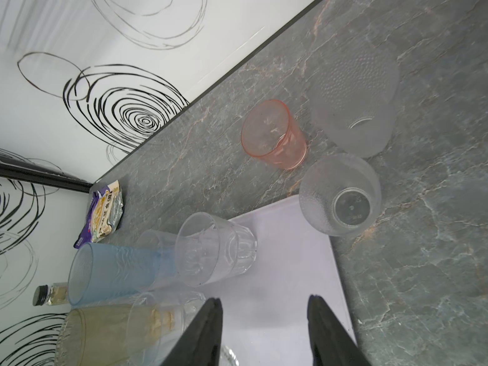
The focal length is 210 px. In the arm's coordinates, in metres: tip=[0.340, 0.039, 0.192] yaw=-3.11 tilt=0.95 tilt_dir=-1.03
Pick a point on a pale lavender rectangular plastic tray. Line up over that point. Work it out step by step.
Pale lavender rectangular plastic tray: at (264, 296)
Where the gripper would land: (354, 281)
Error right in the image: about -0.120 m
Error up in the image: about -0.024 m
Image right, in the arm's axes = (cos(yaw), sin(yaw)) = (cos(-3.11), sin(-3.11)) = (-1.000, -0.032)
Image up, in the arm's axes = (-sin(yaw), cos(yaw)) = (0.032, -1.000)
Move = error right * image right + error up * image up = -0.120 * (-1.000, -0.032) + (-0.024) * (0.032, -1.000) = (0.119, 0.028) m
Target = tip + move = (0.340, 0.039) + (0.119, 0.028) = (0.459, 0.067) m
Distance to move = sqrt(0.119^2 + 0.028^2) = 0.122 m
Lined up before the move (within 0.02 m)? 0.122 >= 0.02, so no
